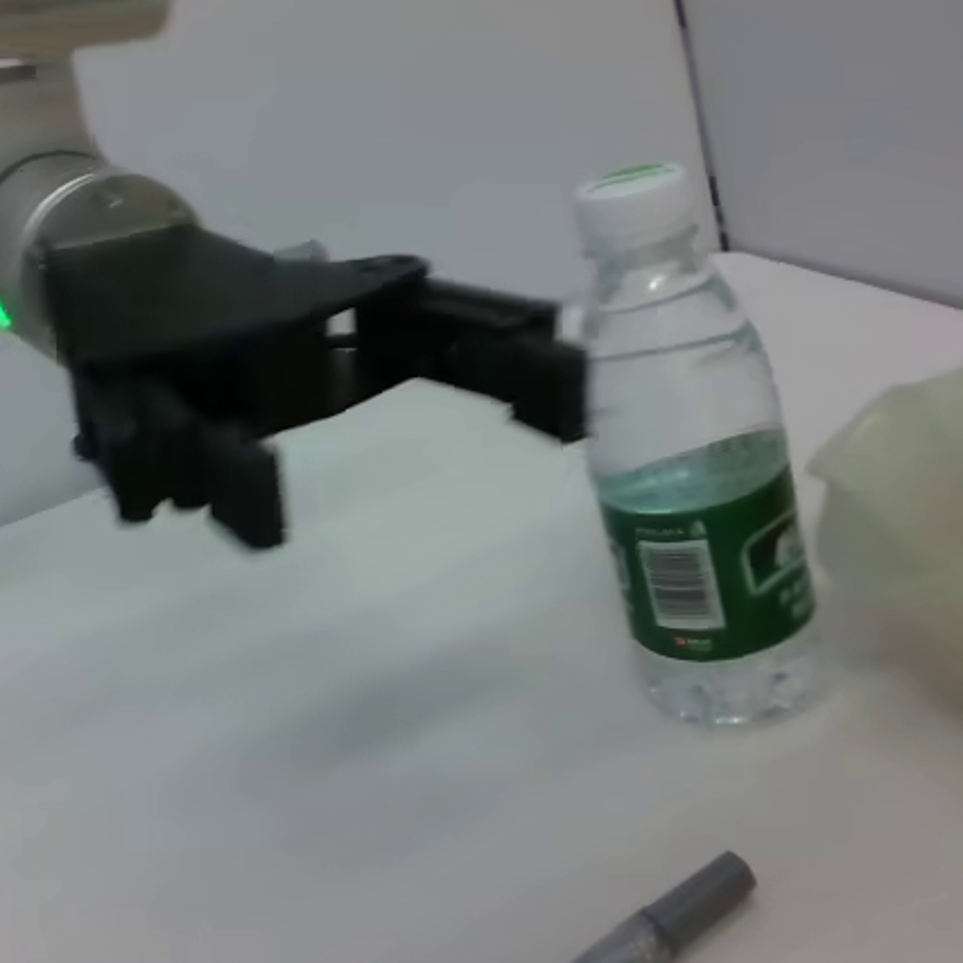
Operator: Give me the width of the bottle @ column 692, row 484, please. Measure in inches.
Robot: 2.3
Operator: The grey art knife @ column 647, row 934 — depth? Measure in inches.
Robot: 14.1
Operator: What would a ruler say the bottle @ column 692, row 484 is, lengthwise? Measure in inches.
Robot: 7.1
